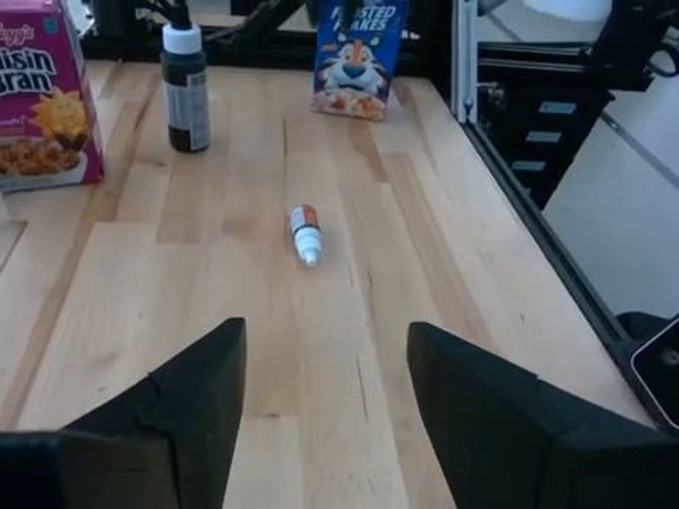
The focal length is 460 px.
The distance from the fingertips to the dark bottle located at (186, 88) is 0.296 m.
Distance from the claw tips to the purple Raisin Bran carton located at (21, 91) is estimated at 0.280 m.
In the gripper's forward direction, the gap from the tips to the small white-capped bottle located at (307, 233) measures 0.190 m.
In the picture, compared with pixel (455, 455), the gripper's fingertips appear higher.
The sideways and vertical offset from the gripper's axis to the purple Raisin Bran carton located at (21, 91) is 0.178 m to the left and 0.057 m up.
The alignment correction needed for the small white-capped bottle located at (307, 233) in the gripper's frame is 0.003 m to the right and 0.032 m down.
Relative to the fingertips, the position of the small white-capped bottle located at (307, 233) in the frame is higher.
